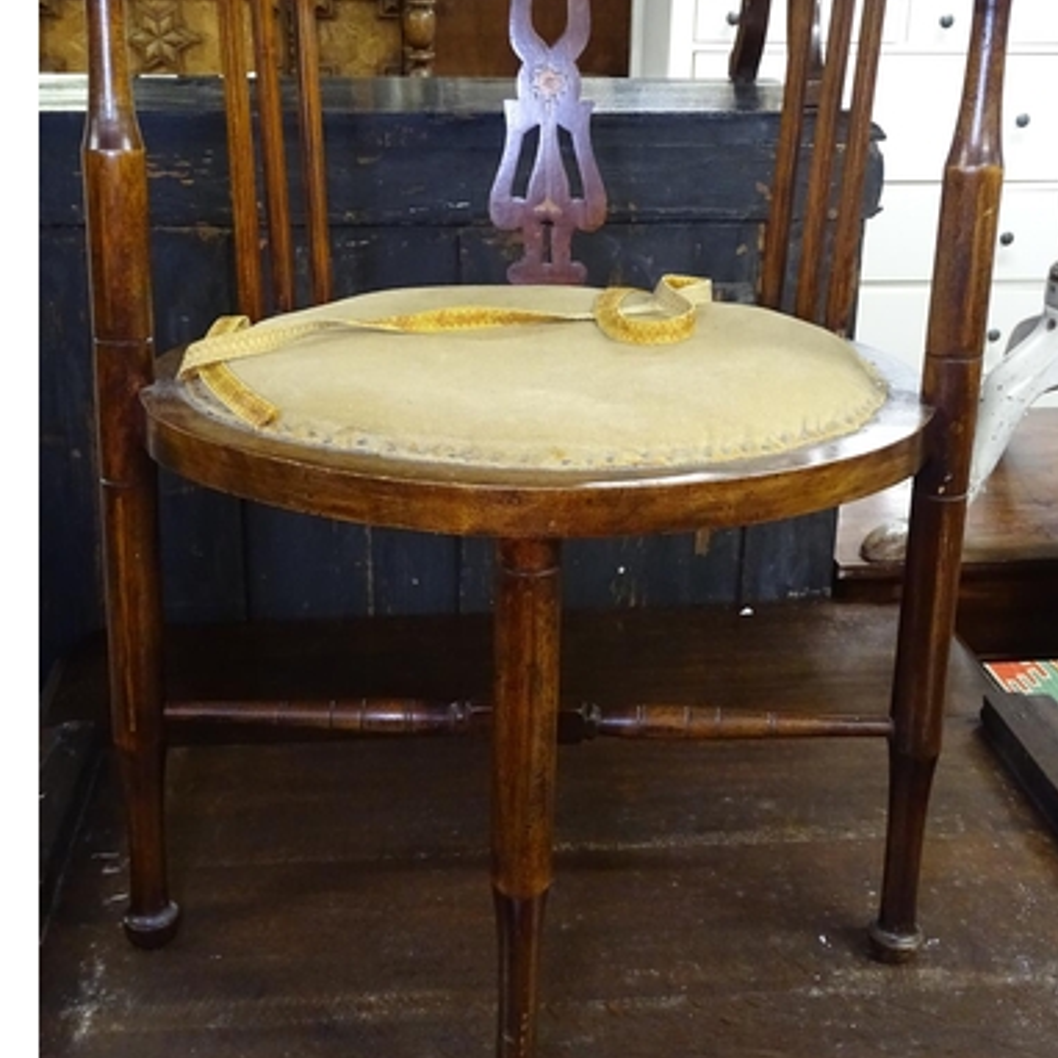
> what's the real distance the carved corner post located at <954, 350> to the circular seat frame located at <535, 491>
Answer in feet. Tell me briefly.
About 1.1 ft, straight-line.
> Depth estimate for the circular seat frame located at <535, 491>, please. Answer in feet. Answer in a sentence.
The camera is 4.4 ft from the circular seat frame located at <535, 491>.
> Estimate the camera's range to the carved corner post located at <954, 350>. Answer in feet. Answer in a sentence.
That's 5.0 ft.
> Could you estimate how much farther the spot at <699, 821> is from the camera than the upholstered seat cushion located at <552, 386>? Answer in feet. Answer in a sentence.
The spot at <699, 821> is farther by 1.4 ft.
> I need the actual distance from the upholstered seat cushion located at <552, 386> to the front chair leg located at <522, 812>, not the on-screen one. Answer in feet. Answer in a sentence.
My estimate is 0.9 ft.
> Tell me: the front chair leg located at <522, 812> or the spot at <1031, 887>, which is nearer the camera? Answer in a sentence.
That's the front chair leg located at <522, 812>.
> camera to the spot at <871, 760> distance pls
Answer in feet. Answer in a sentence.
It's 6.4 ft away.
